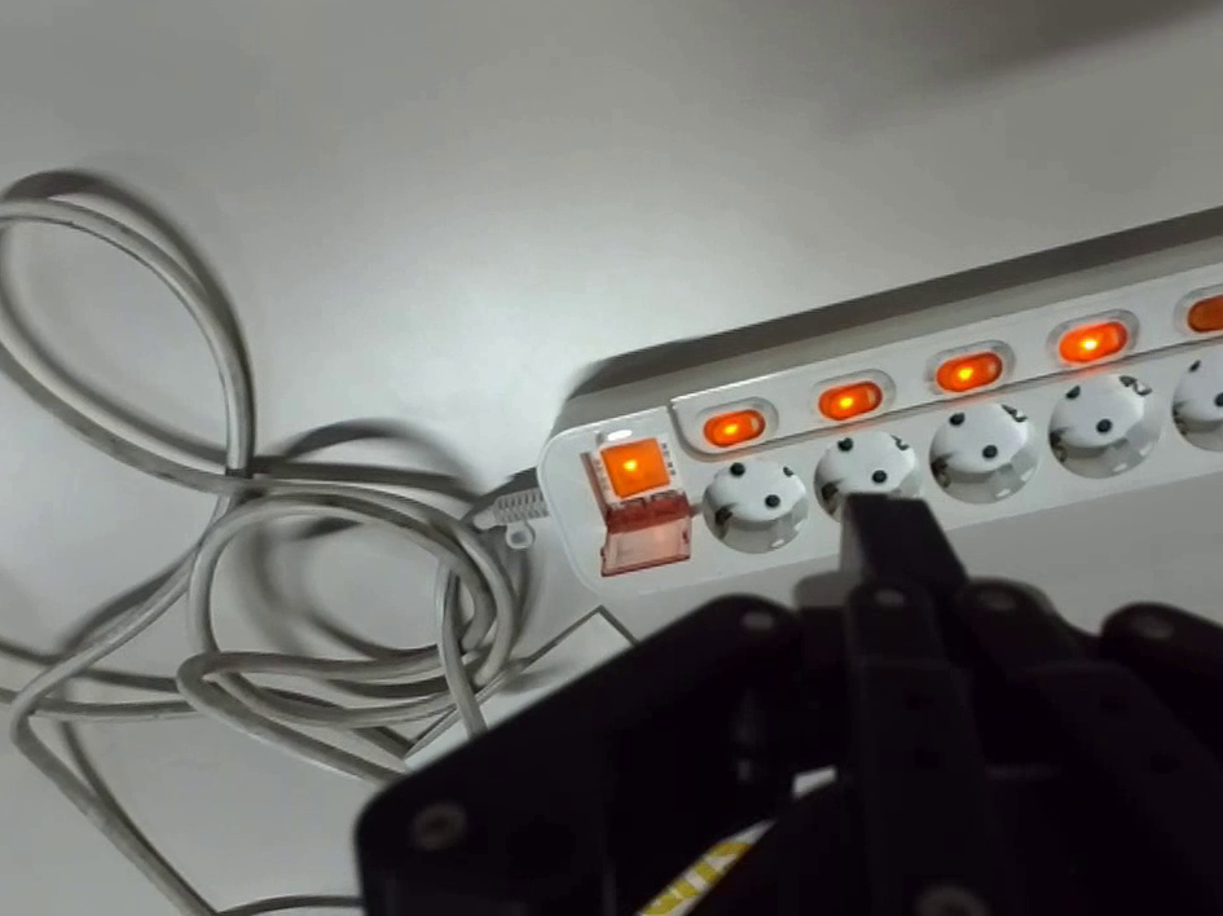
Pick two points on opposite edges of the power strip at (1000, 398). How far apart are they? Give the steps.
True size ≈ 7.9 cm
Endpoints: (976, 298), (1028, 511)
Size in the image = √((1028 - 976)² + (511 - 298)²) = 219 px
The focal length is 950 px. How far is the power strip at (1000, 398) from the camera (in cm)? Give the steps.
Depth = focal length × true size / size in the image = 950 × 7.9 / 219 = 34.3 cm
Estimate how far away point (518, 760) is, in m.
0.094
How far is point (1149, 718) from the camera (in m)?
0.096
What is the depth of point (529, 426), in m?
0.381
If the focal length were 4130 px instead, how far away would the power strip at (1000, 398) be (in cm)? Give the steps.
Depth = focal length × true size / size in the image = 4130 × 7.9 / 219 = 149.0 cm
